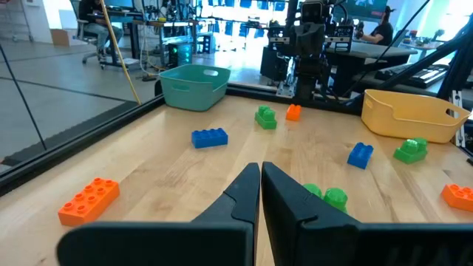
In the camera view, which way is the orange two-by-four block located at (83, 210) from the blue block located at (211, 137): left or right? Answer in JSON.
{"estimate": "left"}
Down or up: in the picture, where is the orange two-by-four block located at (83, 210) compared with the blue block located at (211, 137)? Answer in JSON.
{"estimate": "down"}
Toward the orange two-by-four block located at (83, 210): does the blue block located at (211, 137) go closer to the camera or farther from the camera? Answer in JSON.
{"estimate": "closer"}
